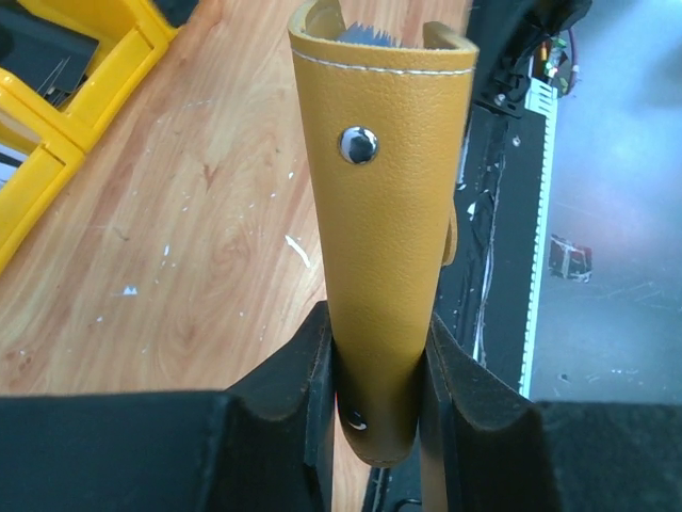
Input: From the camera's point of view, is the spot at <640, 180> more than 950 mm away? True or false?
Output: false
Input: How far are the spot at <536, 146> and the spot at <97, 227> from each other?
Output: 449 mm
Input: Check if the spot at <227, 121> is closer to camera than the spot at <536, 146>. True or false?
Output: true
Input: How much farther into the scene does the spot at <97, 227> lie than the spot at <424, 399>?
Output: 301 mm
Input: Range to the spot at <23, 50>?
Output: 385 mm
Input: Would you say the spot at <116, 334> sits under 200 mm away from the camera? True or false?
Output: false
